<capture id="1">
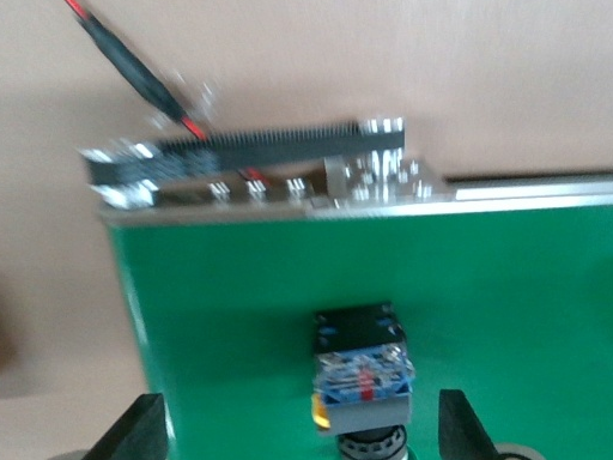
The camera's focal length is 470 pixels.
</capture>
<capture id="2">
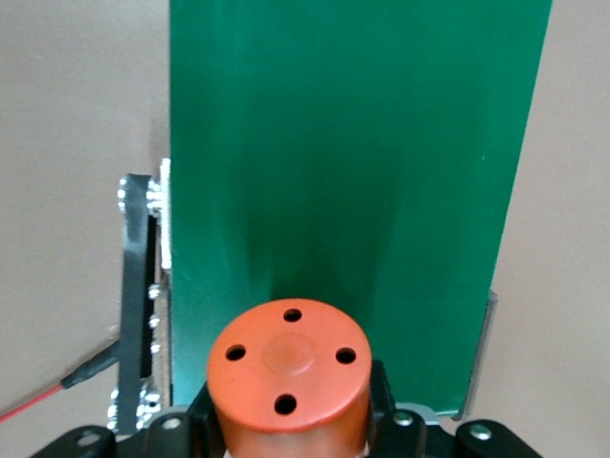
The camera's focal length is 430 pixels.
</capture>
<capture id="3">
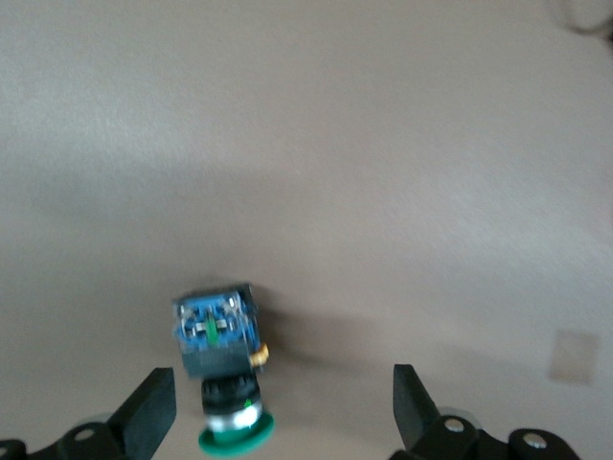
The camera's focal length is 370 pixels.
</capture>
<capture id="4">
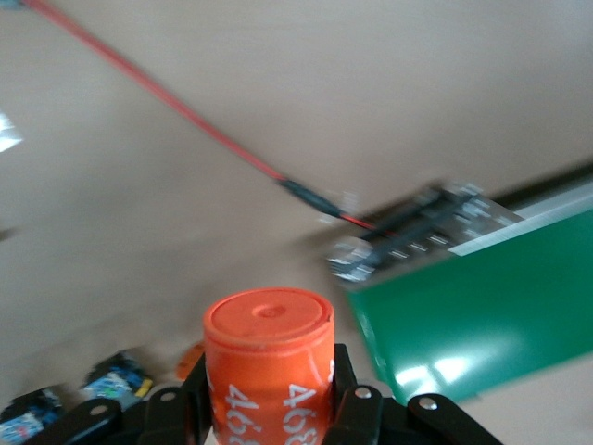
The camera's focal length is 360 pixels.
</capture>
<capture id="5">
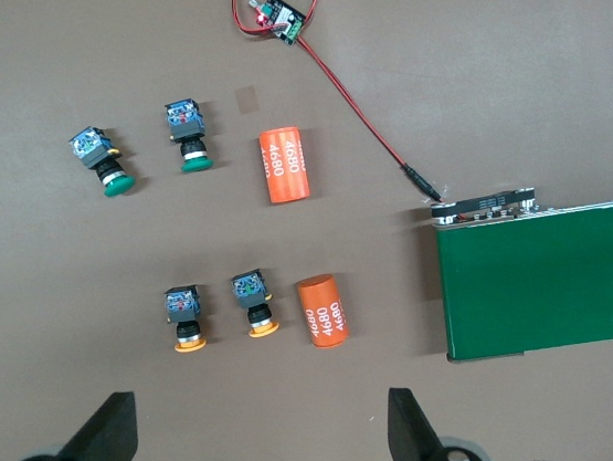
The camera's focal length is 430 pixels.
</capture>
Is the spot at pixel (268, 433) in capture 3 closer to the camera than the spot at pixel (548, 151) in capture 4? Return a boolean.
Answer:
true
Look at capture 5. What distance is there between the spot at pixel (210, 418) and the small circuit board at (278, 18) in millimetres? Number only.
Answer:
511
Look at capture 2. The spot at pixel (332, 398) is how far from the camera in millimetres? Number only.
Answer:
110
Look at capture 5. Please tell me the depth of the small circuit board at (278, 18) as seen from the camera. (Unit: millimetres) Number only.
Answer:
485
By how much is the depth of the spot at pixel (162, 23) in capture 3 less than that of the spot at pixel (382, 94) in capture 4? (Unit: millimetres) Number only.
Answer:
74
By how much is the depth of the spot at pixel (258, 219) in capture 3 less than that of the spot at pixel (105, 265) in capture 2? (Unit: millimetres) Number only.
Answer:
55
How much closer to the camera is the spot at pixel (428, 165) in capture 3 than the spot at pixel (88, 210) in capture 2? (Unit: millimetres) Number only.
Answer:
50
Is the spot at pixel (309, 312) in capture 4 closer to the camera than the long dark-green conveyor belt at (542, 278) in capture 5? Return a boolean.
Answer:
true
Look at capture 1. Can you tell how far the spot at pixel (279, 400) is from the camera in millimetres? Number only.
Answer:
206
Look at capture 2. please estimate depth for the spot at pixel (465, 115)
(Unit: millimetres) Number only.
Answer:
174
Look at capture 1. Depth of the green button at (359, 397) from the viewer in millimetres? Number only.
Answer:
168
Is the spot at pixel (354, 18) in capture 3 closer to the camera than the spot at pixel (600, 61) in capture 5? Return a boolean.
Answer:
true
